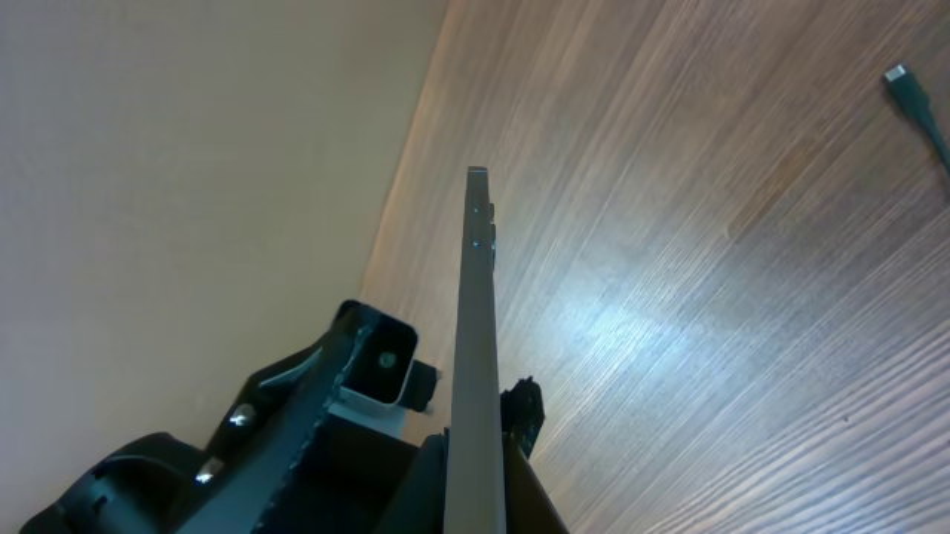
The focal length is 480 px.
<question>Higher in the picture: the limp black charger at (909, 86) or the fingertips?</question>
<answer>The limp black charger at (909, 86) is higher in the picture.</answer>
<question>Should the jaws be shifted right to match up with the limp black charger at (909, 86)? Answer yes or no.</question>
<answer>Yes</answer>
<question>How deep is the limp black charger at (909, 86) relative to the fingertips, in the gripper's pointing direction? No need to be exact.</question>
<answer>That'd be 24 centimetres.</answer>
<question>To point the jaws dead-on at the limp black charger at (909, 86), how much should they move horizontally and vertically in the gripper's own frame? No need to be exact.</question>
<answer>It's 27 centimetres to the right and 5 centimetres up.</answer>
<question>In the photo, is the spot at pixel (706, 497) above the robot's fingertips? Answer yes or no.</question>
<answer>No.</answer>
